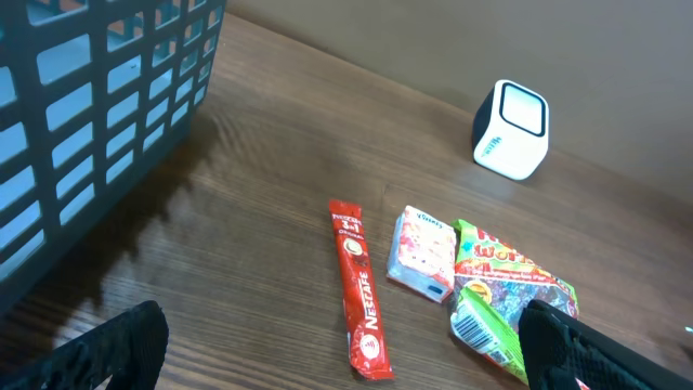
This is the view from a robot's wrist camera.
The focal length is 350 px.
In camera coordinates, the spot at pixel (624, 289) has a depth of 41.0 cm.
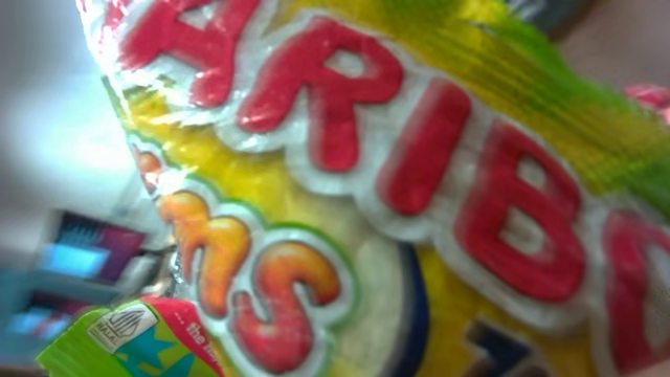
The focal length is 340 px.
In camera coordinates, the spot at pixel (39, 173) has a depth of 221.3 cm.
